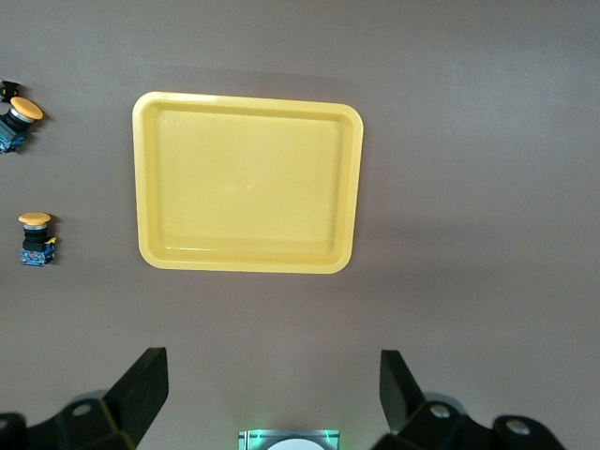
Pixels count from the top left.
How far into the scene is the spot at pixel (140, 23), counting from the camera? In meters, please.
The camera is 0.509 m from the spot at pixel (140, 23).

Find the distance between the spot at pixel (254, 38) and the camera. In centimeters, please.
52.1 cm from the camera.

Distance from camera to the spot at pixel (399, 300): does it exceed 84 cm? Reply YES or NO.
NO

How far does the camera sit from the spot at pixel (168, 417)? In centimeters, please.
Its depth is about 66.2 cm.

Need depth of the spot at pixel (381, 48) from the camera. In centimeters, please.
Depth: 53.3 cm.

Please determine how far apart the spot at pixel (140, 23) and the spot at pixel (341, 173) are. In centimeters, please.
Around 36.1 cm.

